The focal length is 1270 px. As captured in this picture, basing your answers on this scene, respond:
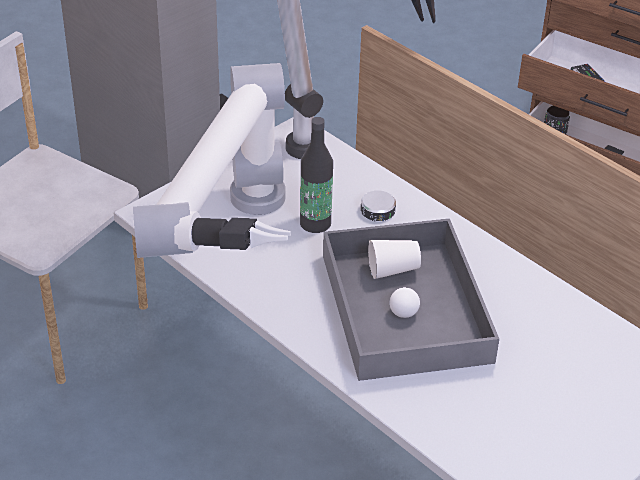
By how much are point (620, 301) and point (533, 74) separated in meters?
1.352

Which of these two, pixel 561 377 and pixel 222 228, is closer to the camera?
pixel 222 228

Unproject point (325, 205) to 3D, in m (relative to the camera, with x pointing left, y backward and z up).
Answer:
(-0.013, -2.973, 0.081)

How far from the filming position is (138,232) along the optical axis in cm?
250.6

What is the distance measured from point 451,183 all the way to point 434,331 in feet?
2.475

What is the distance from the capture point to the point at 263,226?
2.518 metres

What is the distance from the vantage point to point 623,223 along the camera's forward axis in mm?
3026

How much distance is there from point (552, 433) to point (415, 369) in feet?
1.028

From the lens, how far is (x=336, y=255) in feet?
9.692

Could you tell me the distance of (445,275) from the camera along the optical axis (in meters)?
2.912

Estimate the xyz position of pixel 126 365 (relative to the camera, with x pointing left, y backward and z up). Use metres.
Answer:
(0.576, -3.773, -0.374)

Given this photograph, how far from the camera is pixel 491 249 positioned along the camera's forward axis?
2989 mm

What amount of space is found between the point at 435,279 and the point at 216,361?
3.594ft

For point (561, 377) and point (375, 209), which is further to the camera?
point (375, 209)

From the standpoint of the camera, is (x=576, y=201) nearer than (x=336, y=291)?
No

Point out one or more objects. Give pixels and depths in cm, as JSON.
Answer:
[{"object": "ball", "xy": [404, 302], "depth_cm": 275.9}, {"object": "cup", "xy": [393, 257], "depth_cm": 284.8}]

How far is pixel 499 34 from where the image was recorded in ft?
17.149

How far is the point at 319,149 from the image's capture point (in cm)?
288.4
